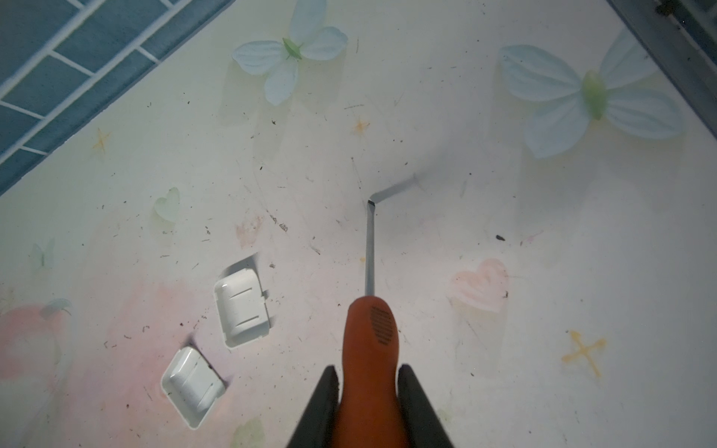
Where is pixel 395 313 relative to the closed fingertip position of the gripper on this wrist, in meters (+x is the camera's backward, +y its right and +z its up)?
(-0.092, 0.024, -0.004)

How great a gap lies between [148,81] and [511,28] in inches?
14.35

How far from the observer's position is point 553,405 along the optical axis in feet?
0.513

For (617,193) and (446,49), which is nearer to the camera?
(617,193)

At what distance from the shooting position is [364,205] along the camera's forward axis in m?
0.201

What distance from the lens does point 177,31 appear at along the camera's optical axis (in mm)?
294

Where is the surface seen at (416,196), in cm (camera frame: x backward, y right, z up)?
(-19.2, 3.9, 2.7)

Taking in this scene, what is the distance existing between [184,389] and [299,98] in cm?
26.5

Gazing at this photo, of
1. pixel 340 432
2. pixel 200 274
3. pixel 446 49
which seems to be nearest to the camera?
pixel 340 432

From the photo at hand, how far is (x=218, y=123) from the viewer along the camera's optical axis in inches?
9.88

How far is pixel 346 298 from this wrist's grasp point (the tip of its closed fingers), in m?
0.104

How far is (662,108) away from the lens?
15.8 centimetres

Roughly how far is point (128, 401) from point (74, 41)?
13.74 inches

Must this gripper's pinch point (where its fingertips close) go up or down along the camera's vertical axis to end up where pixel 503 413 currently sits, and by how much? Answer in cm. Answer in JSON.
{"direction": "down", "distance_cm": 5.7}

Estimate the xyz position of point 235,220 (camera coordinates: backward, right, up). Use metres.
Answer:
(-0.233, -0.119, 0.012)

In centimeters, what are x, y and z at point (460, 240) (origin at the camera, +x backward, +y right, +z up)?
(-18.0, 6.8, -0.4)

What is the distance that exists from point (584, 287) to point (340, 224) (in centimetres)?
16.9

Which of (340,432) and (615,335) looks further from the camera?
(615,335)

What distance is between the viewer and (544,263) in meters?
0.166

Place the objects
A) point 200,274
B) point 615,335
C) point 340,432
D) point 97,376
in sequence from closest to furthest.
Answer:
point 340,432 → point 615,335 → point 200,274 → point 97,376

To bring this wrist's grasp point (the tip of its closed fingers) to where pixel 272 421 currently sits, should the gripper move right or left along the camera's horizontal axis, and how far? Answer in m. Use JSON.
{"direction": "left", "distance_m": 0.073}

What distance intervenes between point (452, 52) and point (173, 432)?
38.6 centimetres

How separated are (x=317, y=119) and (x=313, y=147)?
0.95 inches

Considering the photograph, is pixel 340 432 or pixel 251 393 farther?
pixel 251 393

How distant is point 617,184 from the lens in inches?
6.29

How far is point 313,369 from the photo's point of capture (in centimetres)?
19.9

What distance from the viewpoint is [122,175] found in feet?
0.918
